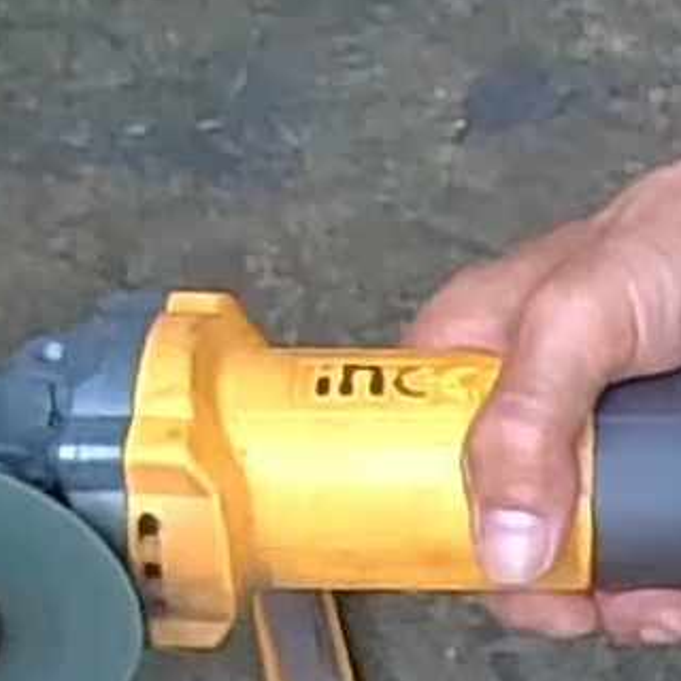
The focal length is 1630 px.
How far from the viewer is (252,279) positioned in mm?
610

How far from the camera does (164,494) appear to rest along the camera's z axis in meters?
0.368

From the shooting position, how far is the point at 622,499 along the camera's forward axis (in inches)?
14.70

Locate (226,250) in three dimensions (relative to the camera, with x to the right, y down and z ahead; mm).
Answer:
(-43, -34, 619)

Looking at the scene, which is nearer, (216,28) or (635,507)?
(635,507)

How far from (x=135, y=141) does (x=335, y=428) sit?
0.990 feet

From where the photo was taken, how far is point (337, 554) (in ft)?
1.257

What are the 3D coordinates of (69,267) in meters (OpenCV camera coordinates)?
(-0.101, -0.028, 0.615)

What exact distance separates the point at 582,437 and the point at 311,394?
0.064 m

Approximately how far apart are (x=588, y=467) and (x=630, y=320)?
0.114ft

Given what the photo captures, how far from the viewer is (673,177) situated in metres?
0.385

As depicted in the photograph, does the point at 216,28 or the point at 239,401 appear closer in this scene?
the point at 239,401

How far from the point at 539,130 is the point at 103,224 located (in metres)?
0.178

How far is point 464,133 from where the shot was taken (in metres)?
0.653

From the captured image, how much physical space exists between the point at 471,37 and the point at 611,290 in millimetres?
343

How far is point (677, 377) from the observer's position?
0.378 metres

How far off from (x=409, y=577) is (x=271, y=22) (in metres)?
0.365

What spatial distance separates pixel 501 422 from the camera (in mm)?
355

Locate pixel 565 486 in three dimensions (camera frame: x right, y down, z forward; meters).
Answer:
(0.049, 0.032, 0.356)

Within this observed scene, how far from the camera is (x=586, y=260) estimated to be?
1.223 feet
